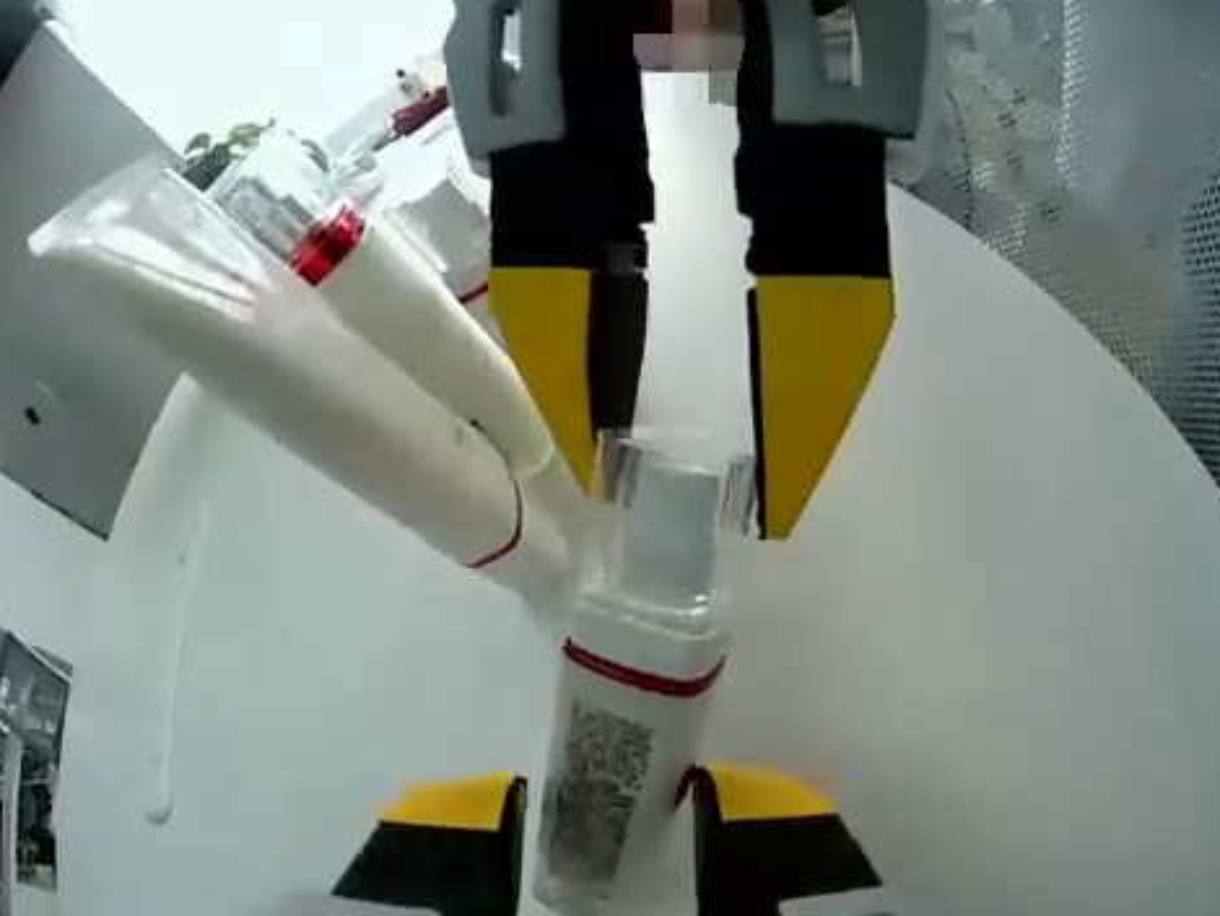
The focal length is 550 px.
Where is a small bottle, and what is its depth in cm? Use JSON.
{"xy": [642, 662], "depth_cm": 9.2}
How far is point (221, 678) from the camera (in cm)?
29.4
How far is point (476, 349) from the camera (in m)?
0.183
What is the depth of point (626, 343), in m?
0.102
